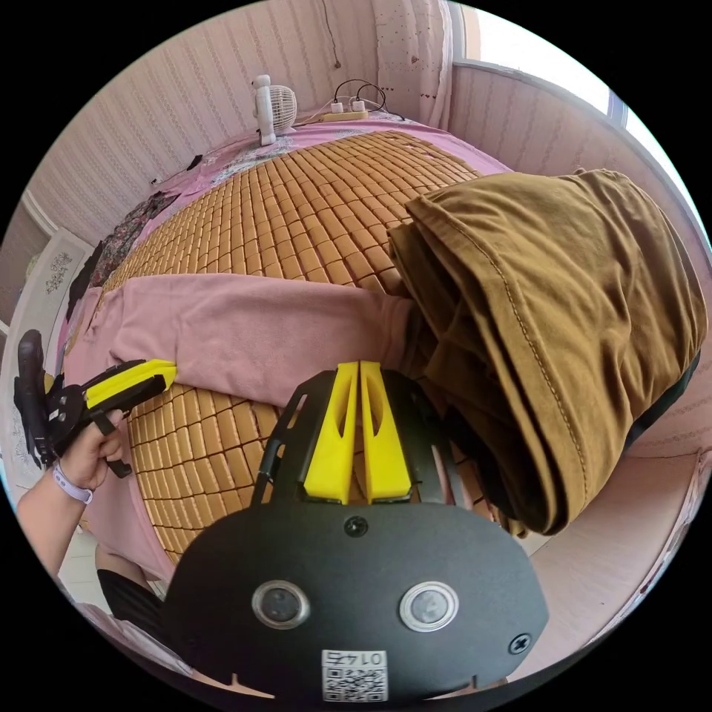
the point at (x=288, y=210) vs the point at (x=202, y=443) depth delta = 11.1 cm
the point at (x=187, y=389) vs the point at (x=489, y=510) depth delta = 8.6 cm
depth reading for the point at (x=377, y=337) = 22.6 cm
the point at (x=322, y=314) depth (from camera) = 24.3 cm
